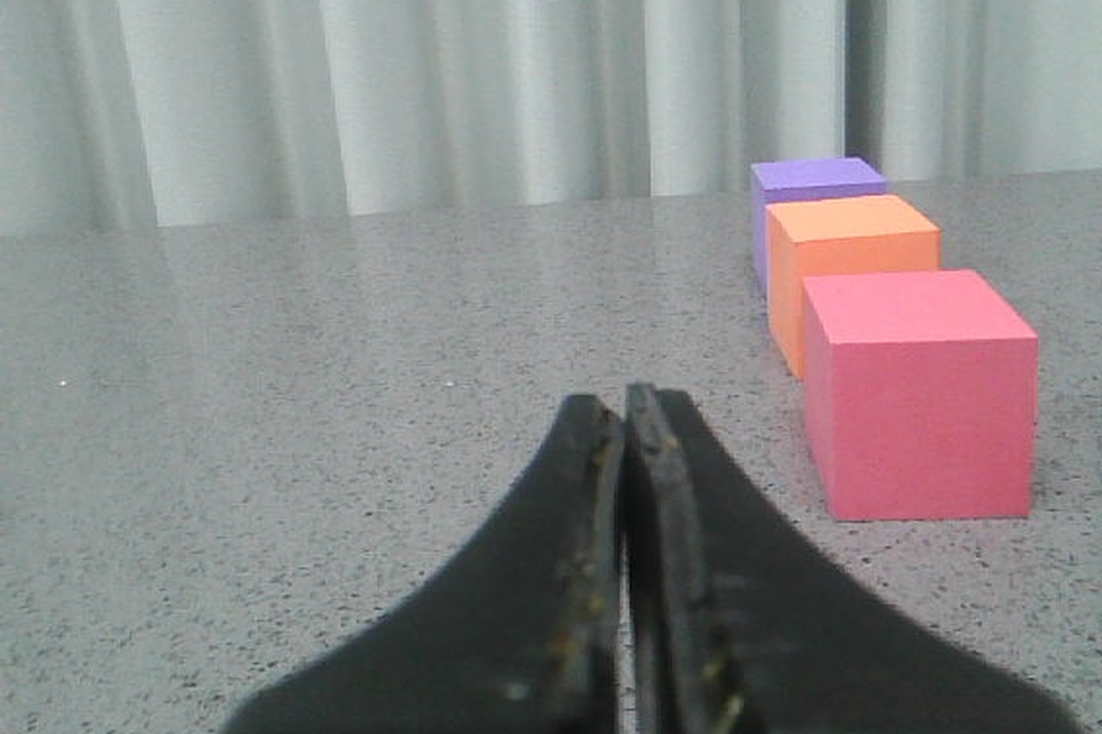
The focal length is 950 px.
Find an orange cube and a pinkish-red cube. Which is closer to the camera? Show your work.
Orange cube: pixel (866, 233), depth ≈ 37.9 cm
Pinkish-red cube: pixel (918, 359), depth ≈ 27.9 cm
Compare the depths: 27.9 < 37.9
Closer to the camera: pinkish-red cube
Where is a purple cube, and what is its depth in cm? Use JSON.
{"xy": [785, 181], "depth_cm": 48.1}
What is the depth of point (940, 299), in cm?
30.7
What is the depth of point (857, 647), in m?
0.066
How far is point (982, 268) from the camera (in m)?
0.512
